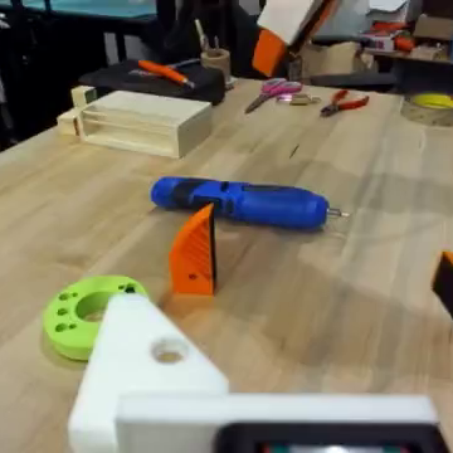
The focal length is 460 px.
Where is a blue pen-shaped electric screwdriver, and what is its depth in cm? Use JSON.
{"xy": [286, 206], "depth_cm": 48.9}
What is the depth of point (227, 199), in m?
0.510
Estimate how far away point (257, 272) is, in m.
0.454
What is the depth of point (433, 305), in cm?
41.2
